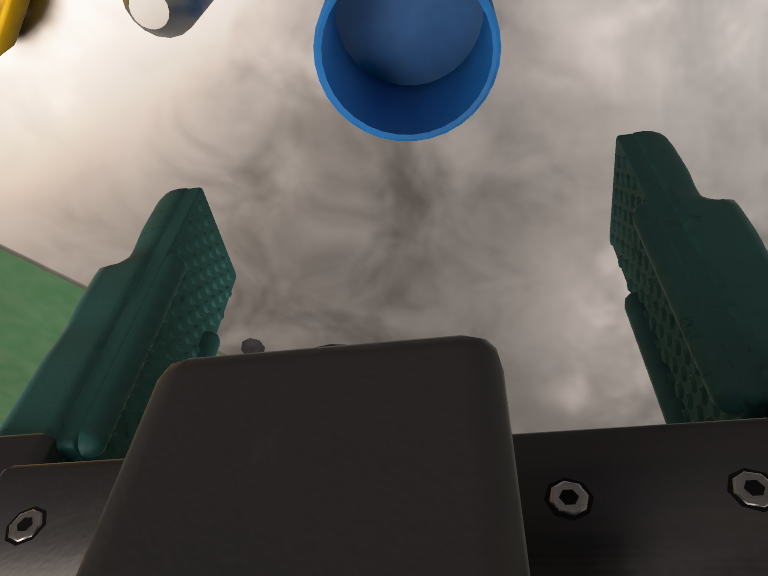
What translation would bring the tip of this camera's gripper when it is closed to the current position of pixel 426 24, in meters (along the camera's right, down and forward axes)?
(0.013, -0.100, 0.135)

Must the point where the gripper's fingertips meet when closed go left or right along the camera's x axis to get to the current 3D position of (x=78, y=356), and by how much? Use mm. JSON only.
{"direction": "left", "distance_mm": 58}

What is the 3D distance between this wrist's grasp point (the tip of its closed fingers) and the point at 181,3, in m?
0.104

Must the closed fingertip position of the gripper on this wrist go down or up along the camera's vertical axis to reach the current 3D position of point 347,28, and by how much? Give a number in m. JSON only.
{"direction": "up", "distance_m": 0.099}

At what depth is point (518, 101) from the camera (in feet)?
1.040

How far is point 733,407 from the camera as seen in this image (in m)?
0.086

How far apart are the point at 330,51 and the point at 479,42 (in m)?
0.067

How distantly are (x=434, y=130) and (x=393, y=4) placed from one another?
2.54 inches

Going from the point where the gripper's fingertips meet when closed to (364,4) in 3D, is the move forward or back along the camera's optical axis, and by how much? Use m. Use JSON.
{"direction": "forward", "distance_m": 0.130}

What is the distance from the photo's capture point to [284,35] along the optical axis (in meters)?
0.302

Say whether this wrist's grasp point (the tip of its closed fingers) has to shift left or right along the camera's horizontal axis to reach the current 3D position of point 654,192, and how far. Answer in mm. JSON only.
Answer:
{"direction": "right", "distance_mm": 45}

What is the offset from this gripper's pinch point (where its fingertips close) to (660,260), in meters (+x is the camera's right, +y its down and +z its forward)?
(0.041, 0.014, -0.048)

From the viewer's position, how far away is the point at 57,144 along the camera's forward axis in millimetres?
344

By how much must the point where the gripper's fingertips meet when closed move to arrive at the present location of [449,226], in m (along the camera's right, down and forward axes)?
(0.031, -0.016, 0.209)

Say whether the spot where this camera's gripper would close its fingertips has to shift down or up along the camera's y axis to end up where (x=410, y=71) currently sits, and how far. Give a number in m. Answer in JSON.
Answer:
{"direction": "up", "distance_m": 0.083}

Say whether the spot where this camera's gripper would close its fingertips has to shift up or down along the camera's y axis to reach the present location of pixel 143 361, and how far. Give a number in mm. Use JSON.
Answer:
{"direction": "down", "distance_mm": 31}

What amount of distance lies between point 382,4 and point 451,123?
0.221 ft

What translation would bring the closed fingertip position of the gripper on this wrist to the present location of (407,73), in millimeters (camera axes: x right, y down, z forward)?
(5, -83, 149)

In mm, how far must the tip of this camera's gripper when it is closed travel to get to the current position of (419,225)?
211

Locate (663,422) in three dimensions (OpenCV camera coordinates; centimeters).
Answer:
(20.0, 9.6, 46.5)
